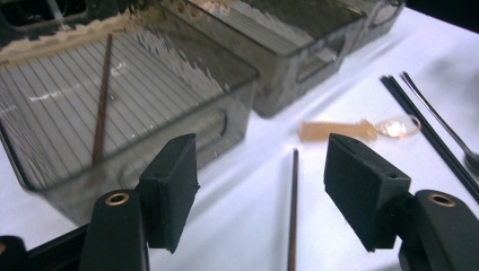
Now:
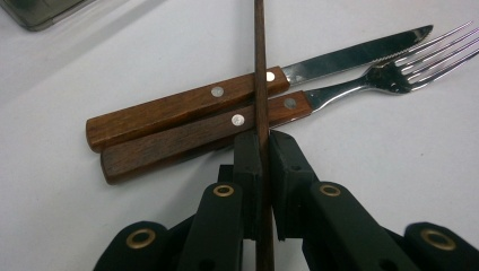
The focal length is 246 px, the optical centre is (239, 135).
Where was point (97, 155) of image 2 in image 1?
out of view
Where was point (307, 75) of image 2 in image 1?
out of view
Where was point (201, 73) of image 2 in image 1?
out of view
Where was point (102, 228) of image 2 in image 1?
out of view
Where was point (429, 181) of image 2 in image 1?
out of view
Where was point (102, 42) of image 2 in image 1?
[151, 254]
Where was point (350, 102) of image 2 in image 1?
out of view
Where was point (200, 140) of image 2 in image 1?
out of view
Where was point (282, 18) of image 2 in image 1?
[300, 237]
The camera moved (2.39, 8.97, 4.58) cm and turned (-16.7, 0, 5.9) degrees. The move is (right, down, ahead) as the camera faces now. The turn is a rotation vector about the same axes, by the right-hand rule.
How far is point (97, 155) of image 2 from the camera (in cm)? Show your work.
In image 1: out of view, so can't triangulate
Depth ~ 11.4 cm
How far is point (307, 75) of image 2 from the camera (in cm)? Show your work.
In image 1: out of view, so can't triangulate
Depth ~ 13.1 cm
